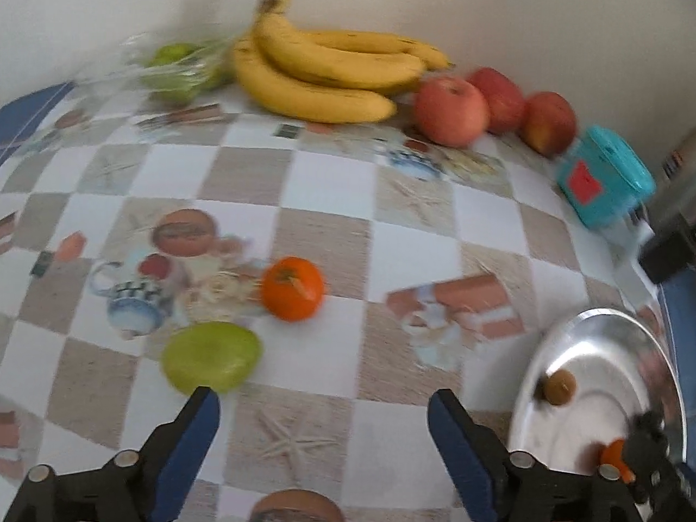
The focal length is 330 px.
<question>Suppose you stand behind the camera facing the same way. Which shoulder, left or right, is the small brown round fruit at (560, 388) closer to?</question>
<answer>right</answer>
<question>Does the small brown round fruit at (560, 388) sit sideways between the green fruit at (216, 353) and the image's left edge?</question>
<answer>no</answer>
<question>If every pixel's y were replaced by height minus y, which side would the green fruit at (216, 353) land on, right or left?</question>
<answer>left</answer>
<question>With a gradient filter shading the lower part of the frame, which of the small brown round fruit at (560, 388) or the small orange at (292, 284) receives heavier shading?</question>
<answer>the small brown round fruit</answer>
